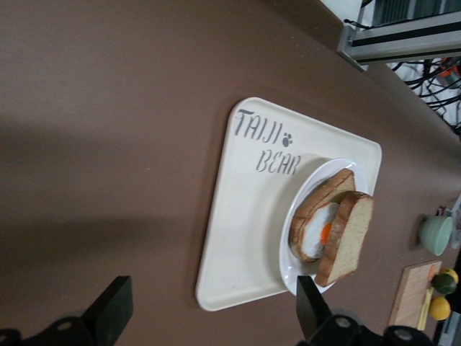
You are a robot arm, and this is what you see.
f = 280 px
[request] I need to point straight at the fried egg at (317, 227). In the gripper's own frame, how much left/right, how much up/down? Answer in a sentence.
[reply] Move the gripper 13.4 cm to the right and 3.4 cm down.
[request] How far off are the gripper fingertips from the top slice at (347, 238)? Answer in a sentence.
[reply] The top slice at (347, 238) sits 30.8 cm from the gripper's fingertips.
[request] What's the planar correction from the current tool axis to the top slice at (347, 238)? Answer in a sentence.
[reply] Move the gripper 18.0 cm to the right and 5.2 cm down.
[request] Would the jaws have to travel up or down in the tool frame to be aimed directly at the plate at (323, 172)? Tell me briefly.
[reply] Go up.
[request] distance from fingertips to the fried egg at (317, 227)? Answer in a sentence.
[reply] The distance separating the fried egg at (317, 227) from the fingertips is 28.0 cm.
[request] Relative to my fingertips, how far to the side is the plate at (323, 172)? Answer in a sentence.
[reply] The side offset from the fingertips to the plate at (323, 172) works out to 14.4 cm to the right.
